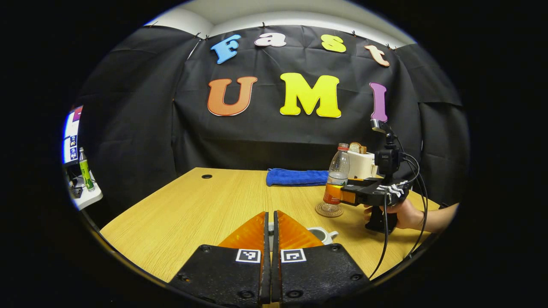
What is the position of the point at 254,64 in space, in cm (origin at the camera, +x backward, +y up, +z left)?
(-67.9, 67.1, 11.1)

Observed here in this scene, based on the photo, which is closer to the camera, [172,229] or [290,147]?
[172,229]

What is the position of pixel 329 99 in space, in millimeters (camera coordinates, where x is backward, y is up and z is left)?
(-652, 361, -323)

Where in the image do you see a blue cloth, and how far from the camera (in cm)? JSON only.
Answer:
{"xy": [295, 176], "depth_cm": 58.8}

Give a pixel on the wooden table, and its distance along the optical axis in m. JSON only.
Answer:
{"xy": [192, 209], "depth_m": 0.315}

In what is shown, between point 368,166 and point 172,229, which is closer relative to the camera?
point 172,229

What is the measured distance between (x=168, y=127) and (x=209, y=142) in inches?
12.50

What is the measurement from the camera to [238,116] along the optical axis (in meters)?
0.718

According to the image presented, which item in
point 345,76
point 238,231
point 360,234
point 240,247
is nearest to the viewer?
point 240,247

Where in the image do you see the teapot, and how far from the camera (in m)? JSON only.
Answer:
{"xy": [322, 234], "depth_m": 0.195}

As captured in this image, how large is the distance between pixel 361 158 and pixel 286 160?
0.391 meters

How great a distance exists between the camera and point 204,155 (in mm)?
778

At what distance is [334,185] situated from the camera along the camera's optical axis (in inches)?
12.06

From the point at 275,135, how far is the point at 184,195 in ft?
1.780

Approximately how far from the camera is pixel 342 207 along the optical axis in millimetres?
370

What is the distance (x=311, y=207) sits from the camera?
386 millimetres

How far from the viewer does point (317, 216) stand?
1.094ft

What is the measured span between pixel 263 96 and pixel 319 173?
21.93 inches

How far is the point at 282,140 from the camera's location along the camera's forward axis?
0.717 metres

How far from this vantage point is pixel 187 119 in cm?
71.7
